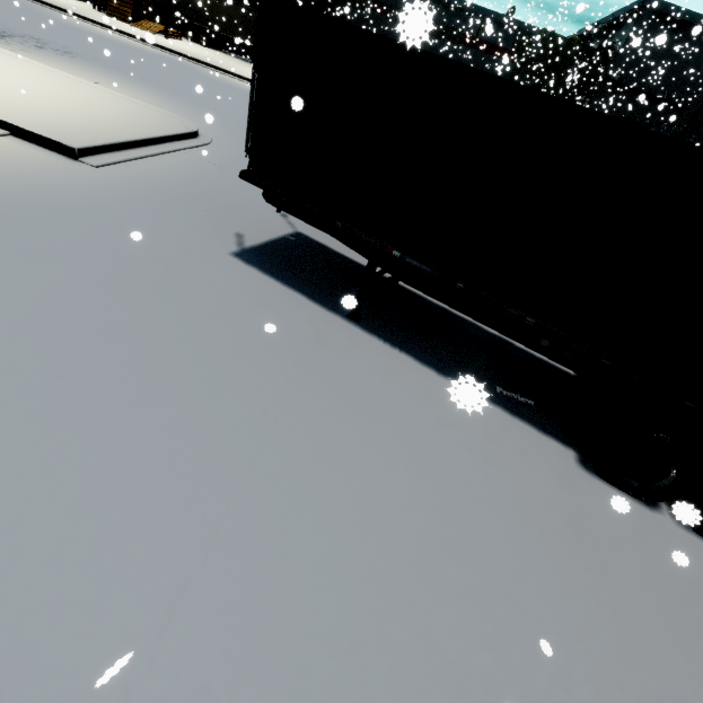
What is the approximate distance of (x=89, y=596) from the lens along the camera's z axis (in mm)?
2531

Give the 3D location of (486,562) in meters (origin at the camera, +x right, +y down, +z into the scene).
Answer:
(1.34, 2.08, 3.58)

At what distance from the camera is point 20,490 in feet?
9.51

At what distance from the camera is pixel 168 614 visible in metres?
2.59

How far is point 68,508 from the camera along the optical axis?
2.90 meters

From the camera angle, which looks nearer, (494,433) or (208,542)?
(208,542)

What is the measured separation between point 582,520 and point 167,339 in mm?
5535

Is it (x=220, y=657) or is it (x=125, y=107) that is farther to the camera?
(x=125, y=107)

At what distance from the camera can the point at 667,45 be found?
38.5 meters

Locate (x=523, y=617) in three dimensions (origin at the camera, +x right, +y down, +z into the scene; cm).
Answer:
(155, 240, 328)

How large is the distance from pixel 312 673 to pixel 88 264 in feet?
18.8

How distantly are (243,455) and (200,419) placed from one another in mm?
633

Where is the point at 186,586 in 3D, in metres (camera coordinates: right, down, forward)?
(-1.26, 1.79, 2.74)

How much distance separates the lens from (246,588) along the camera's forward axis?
285 cm

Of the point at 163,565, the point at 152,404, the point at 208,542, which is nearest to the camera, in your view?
the point at 163,565

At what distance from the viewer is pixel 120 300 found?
192 inches

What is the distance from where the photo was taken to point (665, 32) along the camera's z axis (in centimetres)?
3486

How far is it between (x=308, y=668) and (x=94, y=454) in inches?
99.6

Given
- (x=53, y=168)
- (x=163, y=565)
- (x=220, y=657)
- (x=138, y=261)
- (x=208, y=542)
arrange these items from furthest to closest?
1. (x=53, y=168)
2. (x=138, y=261)
3. (x=208, y=542)
4. (x=163, y=565)
5. (x=220, y=657)

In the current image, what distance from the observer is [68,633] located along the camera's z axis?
236cm

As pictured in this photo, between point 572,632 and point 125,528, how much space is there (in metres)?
4.02

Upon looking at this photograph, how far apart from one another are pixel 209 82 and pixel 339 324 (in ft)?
70.6

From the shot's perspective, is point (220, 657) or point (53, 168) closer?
point (220, 657)
